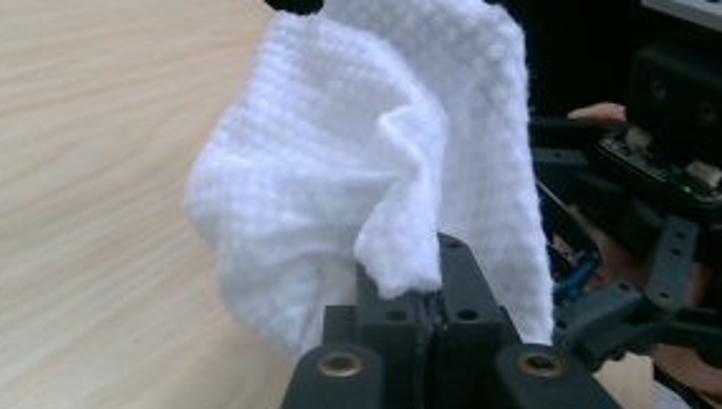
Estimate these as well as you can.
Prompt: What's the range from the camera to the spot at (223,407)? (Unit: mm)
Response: Maybe 216 mm.

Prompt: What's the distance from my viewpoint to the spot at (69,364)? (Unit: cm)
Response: I'd estimate 19.6 cm.

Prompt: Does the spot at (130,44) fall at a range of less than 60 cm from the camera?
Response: yep

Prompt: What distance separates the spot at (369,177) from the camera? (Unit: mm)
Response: 102 mm from the camera.

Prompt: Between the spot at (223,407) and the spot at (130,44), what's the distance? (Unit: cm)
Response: Roughly 24.7 cm.

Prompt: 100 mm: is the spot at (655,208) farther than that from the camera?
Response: yep

